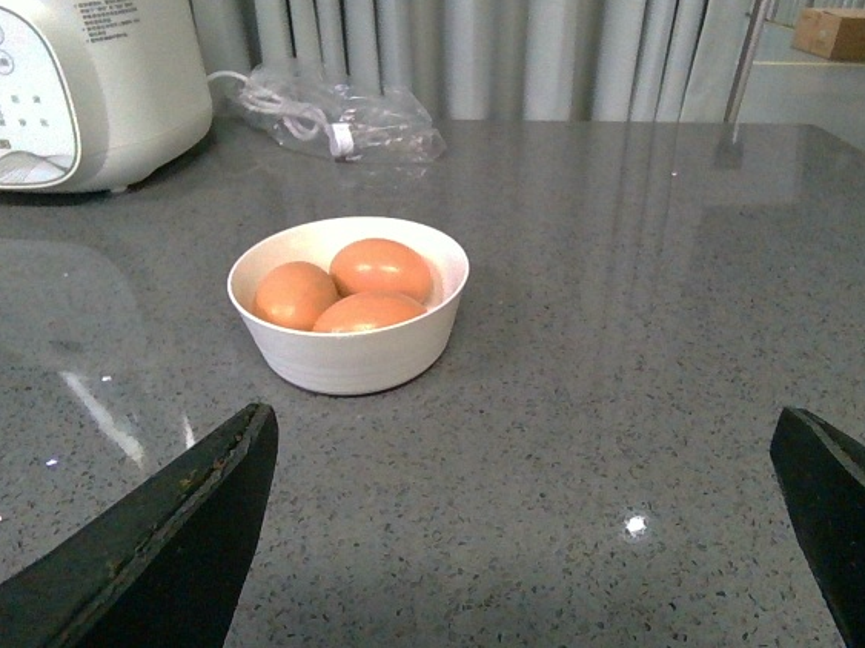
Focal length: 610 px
Compute the depth of the white bowl near (363, 363) in camera coordinates. No need to be exact. Answer in a sentence.
The camera's distance to the white bowl near (363, 363) comes out to 274 millimeters.
In this wrist-cam shot, is the top egg near (369, 264) right of the fingers? Yes or no?
No.
I'm aiming for the white bowl near (363, 363): left or right from here? Answer in a sentence.
In the photo, the white bowl near (363, 363) is found to the left of the gripper.
Advance the TCP 90 millimeters along its approach direction: would it remain short of the top egg near (369, 264)? Yes or no?
Yes.
